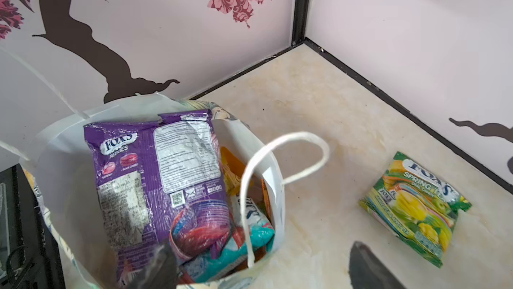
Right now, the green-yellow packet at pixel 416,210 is 0.41 m from the gripper tips.
